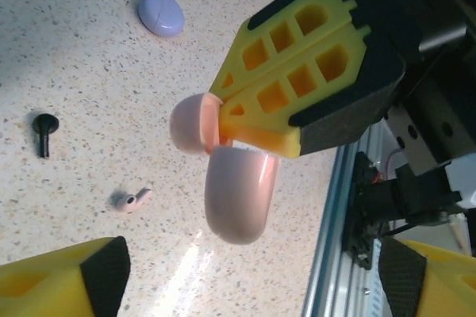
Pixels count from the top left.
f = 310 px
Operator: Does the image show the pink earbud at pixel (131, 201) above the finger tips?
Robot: yes
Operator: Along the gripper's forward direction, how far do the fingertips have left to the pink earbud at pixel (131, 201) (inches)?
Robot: 4.9
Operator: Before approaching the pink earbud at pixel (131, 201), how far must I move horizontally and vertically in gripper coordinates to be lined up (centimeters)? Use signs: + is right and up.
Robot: (-9.7, -7.9)
